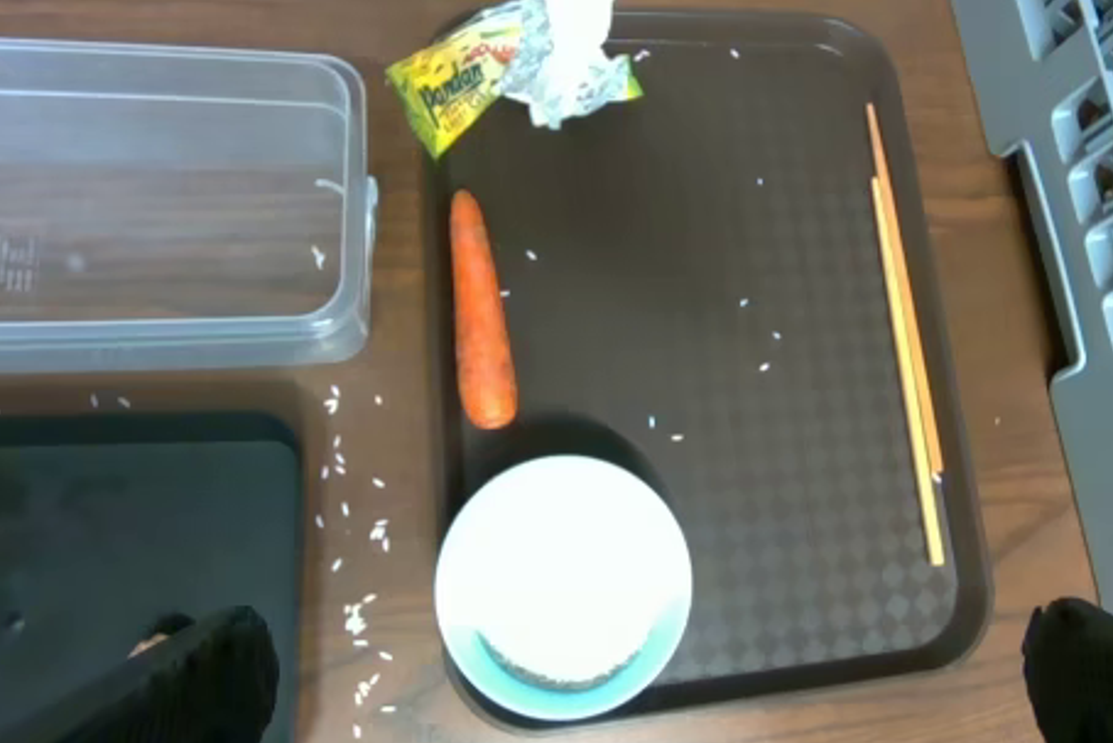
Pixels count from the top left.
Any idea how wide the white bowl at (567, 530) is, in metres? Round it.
It measures about 0.12 metres.
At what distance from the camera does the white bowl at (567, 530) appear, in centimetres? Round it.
The white bowl at (567, 530) sits about 40 centimetres away.
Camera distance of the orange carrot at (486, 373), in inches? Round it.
Its depth is about 16 inches.
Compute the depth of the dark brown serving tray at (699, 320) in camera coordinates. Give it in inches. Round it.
The camera is 18 inches from the dark brown serving tray at (699, 320).
